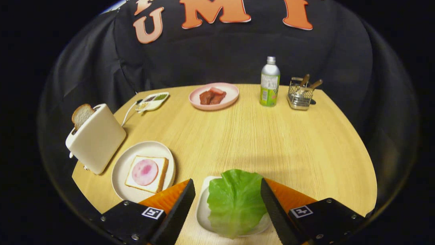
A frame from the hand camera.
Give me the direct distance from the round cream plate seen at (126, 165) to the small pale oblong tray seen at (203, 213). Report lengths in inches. roughly 9.8 inches
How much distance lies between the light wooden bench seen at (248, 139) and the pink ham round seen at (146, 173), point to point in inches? roughly 10.2 inches
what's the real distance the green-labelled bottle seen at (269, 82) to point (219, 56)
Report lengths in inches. roughly 15.8 inches
